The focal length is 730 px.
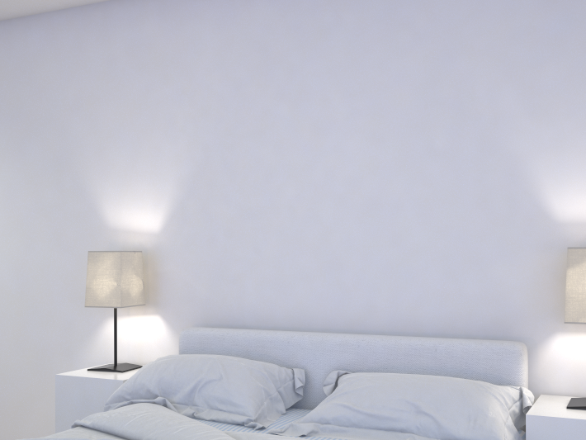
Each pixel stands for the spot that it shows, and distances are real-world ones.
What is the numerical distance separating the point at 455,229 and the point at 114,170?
183 centimetres

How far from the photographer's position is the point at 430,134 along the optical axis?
3118 mm

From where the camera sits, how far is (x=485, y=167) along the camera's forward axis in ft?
9.87

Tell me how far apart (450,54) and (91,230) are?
6.76 ft

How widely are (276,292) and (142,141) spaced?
1.08 metres

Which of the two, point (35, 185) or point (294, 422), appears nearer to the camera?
point (294, 422)

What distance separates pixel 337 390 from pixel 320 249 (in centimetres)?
75

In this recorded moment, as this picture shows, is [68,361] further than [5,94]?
No

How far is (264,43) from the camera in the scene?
3496 millimetres

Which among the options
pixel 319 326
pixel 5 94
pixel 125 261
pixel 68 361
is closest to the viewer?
pixel 319 326

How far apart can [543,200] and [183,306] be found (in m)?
1.79

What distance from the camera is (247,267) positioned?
11.4 feet

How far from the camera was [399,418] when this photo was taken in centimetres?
257

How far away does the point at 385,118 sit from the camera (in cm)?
321

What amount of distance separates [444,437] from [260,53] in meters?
1.97

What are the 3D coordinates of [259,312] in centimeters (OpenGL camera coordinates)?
(-16, -44, -345)

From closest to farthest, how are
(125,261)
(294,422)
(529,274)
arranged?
1. (294,422)
2. (529,274)
3. (125,261)

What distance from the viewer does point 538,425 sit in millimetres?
2475

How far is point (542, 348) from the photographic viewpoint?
2875 mm

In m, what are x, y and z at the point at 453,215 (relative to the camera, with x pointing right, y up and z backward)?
(0.68, 0.02, -3.06)

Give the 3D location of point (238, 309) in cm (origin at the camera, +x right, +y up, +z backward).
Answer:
(-26, -43, -350)

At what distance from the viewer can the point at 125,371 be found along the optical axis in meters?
3.50
